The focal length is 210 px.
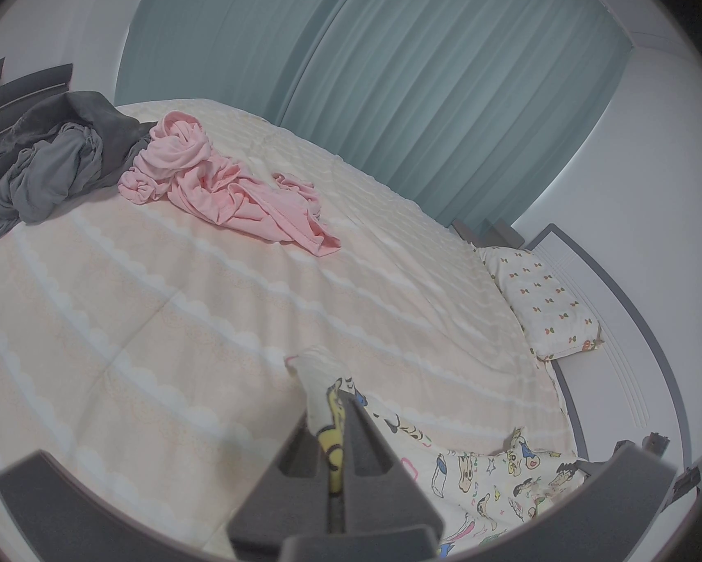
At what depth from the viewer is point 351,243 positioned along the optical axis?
39.4 centimetres

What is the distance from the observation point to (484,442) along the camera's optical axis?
23.7 centimetres

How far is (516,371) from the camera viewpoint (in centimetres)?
43.4

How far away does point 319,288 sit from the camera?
272 mm

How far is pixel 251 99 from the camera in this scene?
926 millimetres

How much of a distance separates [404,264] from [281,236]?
0.918 ft

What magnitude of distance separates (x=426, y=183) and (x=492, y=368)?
116.6 cm

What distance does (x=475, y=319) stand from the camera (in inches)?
18.90

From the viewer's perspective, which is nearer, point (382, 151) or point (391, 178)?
point (382, 151)

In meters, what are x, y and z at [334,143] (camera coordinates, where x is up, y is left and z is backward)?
(0.804, 0.087, -1.109)

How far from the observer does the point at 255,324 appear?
0.192 metres

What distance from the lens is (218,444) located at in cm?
10.9

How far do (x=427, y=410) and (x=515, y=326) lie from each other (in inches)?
25.13

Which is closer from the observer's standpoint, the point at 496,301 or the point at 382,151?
the point at 496,301

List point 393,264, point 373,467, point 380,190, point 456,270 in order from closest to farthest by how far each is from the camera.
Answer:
point 373,467 → point 393,264 → point 456,270 → point 380,190

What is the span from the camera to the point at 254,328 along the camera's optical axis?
188mm

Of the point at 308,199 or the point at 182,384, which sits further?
the point at 308,199

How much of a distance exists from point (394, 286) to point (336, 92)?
1.185 m

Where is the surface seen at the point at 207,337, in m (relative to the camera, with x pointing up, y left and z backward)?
(-0.050, 0.124, -0.157)

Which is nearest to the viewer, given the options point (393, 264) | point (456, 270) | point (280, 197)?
point (280, 197)

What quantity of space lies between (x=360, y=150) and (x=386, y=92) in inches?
14.28

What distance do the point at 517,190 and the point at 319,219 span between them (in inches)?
61.29

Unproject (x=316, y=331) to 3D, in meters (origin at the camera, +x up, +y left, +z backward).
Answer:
(-0.054, 0.037, -0.224)
